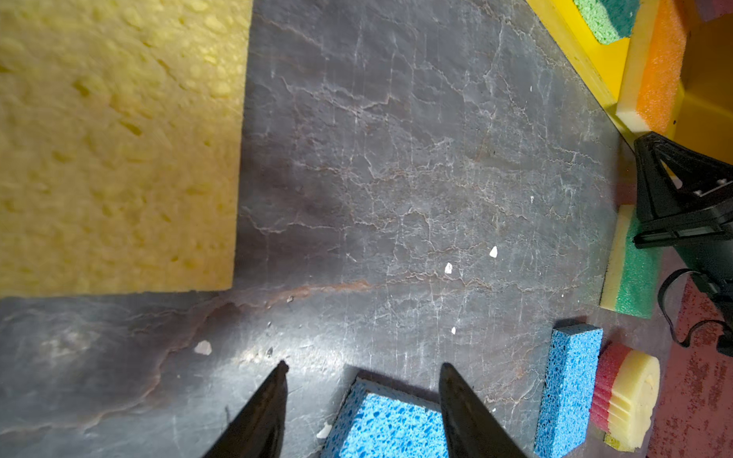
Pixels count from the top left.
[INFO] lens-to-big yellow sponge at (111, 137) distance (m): 0.078
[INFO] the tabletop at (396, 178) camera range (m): 0.150
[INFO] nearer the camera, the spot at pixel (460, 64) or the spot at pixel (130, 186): spot at pixel (130, 186)
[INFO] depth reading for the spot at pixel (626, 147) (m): 0.309
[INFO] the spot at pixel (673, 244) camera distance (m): 0.259
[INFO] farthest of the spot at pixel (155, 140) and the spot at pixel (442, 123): spot at pixel (442, 123)
